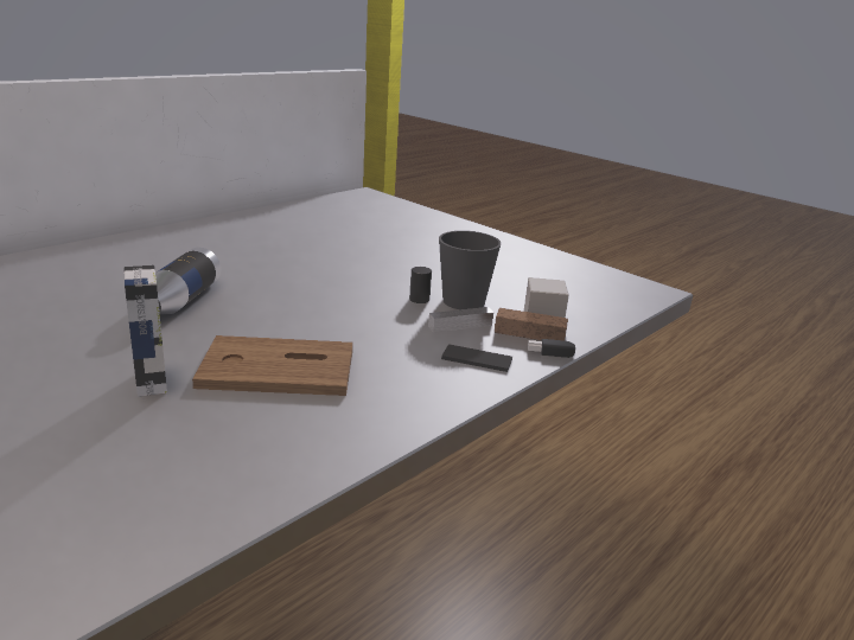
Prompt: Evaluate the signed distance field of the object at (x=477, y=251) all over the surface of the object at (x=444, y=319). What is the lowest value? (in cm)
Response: 2.9

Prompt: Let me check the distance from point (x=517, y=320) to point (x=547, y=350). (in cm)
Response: 5.7

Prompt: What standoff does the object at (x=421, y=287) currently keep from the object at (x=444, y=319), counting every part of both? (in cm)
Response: 6.5

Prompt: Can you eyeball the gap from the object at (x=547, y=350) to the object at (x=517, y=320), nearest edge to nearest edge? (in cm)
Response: 1.7

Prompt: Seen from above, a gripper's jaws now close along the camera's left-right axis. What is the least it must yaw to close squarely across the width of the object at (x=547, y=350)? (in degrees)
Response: 88

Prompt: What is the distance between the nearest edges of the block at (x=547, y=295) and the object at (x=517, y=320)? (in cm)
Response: 0.7

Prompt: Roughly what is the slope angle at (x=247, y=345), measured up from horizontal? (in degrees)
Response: 0

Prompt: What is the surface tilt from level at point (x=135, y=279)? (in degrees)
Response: 2

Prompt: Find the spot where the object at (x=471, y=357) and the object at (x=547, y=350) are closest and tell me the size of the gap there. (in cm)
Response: 2.6

